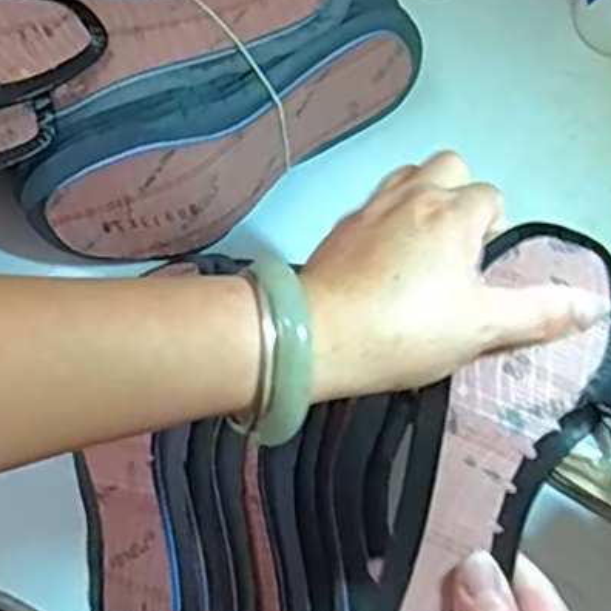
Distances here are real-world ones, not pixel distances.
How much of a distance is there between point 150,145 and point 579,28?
0.320m

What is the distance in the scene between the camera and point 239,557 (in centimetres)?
49.0

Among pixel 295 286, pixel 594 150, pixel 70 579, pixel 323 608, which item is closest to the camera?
pixel 295 286

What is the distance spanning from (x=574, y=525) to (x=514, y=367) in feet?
0.669

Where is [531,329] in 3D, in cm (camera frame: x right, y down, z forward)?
(9.0, 0.9, 35.3)

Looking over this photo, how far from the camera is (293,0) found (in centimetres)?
51.9

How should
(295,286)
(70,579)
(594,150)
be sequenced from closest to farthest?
(295,286) → (70,579) → (594,150)

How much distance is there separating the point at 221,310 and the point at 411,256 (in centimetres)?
7.7

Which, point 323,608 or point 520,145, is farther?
point 520,145

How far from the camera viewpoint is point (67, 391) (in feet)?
0.938

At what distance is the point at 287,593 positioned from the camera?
486 mm

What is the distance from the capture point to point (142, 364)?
0.295m

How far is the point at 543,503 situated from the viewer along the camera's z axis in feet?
1.755

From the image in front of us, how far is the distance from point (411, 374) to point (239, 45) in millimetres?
266

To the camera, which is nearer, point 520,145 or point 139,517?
point 139,517

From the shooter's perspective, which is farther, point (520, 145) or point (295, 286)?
point (520, 145)

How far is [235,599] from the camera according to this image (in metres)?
0.488

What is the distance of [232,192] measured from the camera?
526 millimetres

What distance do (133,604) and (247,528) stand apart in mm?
77

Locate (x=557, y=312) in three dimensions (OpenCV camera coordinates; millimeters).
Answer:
(103, 3, 359)

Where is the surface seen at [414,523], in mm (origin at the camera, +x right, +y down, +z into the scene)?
(44, 88, 362)

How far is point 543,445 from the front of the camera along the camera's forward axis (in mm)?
358

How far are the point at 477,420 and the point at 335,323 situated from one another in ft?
0.265
